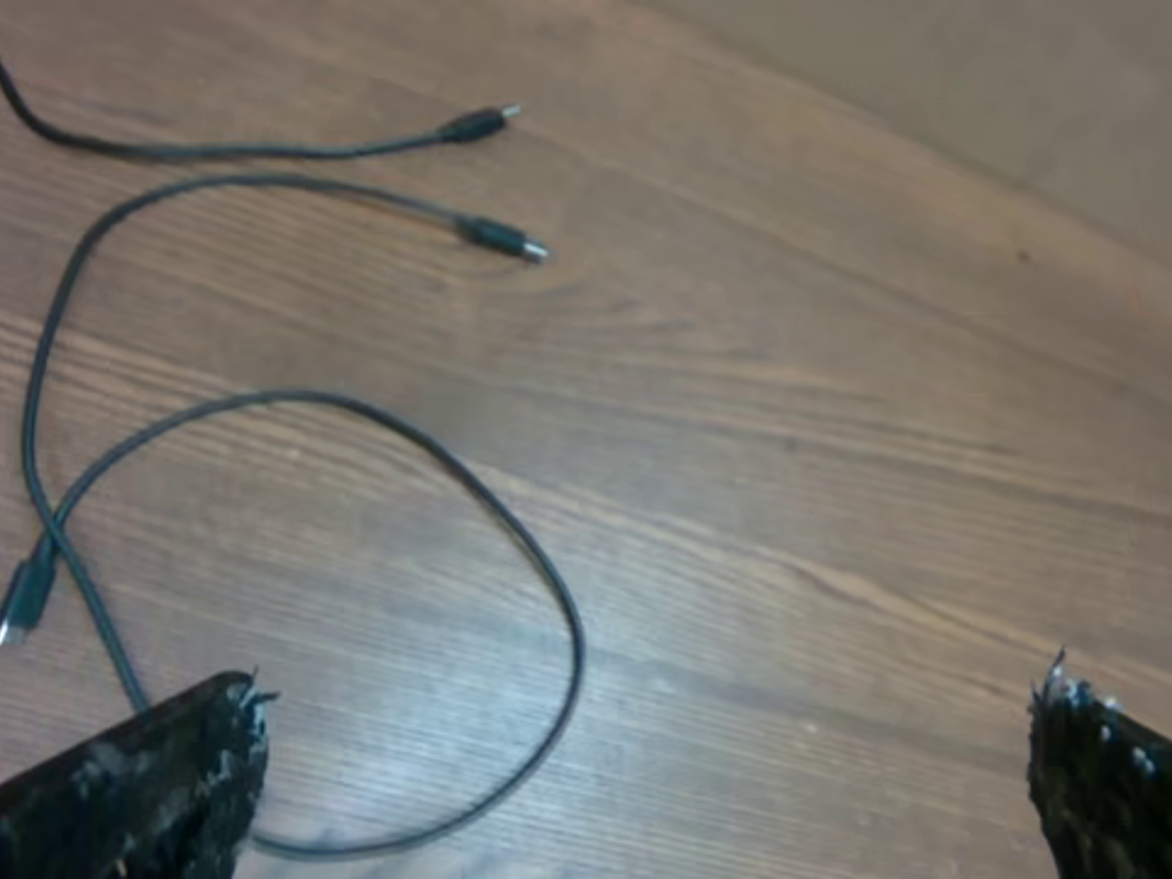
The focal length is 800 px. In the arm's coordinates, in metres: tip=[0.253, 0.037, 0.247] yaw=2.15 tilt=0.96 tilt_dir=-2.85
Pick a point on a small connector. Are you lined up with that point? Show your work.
Small connector: at (25, 601)
Going straight down, the gripper lands at: (405, 786)
Gap right in the picture ≈ -0.144 m
Gap up in the picture ≈ 0.059 m
Picture right, in the arm's axes = (cos(yaw), sin(yaw)) = (cos(2.15), sin(2.15)) = (-0.547, 0.837)
Picture up, in the arm's axes = (-sin(yaw), cos(yaw)) = (-0.837, -0.547)
Move = gap right * picture right + gap up * picture up = -0.144 * (-0.547, 0.837) + 0.059 * (-0.837, -0.547) = (0.029, -0.153) m
Goal = tip + move = (0.253, 0.037) + (0.029, -0.153) = (0.282, -0.116) m
Distance to move = sqrt(0.029^2 + (-0.153)^2) = 0.156 m
Lined up (within 0.02 m)? 0.156 >= 0.02, so no
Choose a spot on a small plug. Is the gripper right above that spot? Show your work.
Small plug: at (496, 235)
Going straight down, the gripper lands at: (405, 786)
Gap right in the picture ≈ 0.009 m
Gap up in the picture ≈ 0.270 m
Picture right, in the arm's axes = (cos(yaw), sin(yaw)) = (cos(2.15), sin(2.15)) = (-0.547, 0.837)
Picture up, in the arm's axes = (-sin(yaw), cos(yaw)) = (-0.837, -0.547)
Move = gap right * picture right + gap up * picture up = 0.009 * (-0.547, 0.837) + 0.270 * (-0.837, -0.547) = (-0.231, -0.140) m
Goal = tip + move = (0.253, 0.037) + (-0.231, -0.140) = (0.022, -0.103) m
Distance to move = sqrt((-0.231)^2 + (-0.140)^2) = 0.270 m
Lined up (within 0.02 m)? 0.270 >= 0.02, so no
